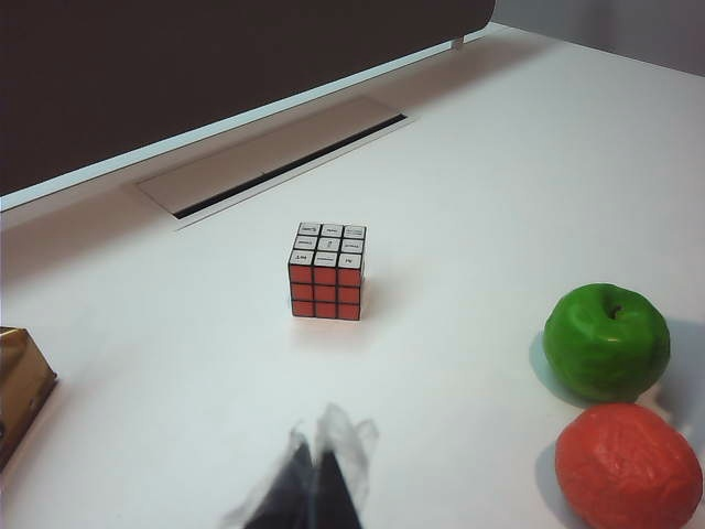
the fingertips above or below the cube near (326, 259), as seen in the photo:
below
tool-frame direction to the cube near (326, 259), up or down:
down
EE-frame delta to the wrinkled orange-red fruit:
14.3 cm to the right, 13.5 cm down, 10.9 cm forward
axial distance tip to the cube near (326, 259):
27.5 cm
